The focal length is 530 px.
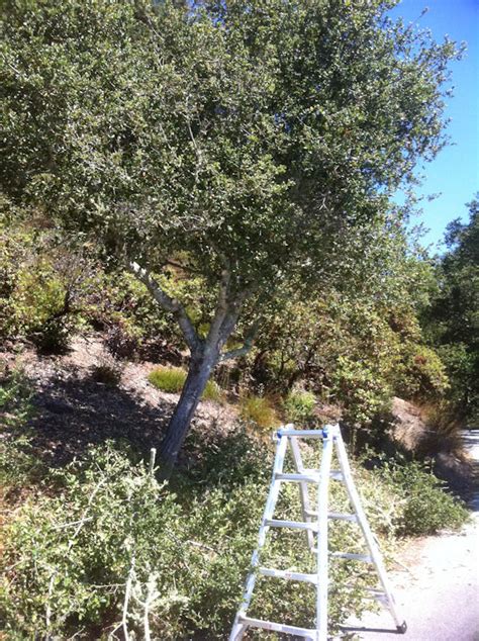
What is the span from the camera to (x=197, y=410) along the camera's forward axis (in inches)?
330

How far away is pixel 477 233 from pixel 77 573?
55.3ft

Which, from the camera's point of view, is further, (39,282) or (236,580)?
(39,282)

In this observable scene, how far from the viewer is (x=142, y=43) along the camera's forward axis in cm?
573

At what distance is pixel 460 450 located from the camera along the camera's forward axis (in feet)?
43.8

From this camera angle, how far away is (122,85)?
16.2ft

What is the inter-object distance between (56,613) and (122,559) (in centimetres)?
46

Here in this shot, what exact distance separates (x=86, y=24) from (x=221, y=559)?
5.16m

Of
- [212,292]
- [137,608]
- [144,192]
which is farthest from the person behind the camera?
[212,292]

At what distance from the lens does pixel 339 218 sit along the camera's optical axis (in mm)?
5598

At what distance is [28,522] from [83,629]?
2.60 feet

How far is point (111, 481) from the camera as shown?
167 inches

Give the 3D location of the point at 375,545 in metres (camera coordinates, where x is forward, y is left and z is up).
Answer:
(3.92, -1.00, -1.66)

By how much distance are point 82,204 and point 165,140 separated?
0.99 m

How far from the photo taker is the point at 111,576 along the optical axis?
342 centimetres

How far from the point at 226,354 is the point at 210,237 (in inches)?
60.8

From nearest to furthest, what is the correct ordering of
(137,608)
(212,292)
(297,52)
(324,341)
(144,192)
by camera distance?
(137,608) → (144,192) → (297,52) → (212,292) → (324,341)

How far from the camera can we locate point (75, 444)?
5828 mm

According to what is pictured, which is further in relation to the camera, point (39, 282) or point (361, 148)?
point (39, 282)

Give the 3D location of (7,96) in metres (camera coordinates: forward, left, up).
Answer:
(4.90, 2.14, 2.06)

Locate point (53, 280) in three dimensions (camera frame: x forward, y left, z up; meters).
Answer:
(7.66, 2.69, 0.57)

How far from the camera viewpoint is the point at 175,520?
148 inches
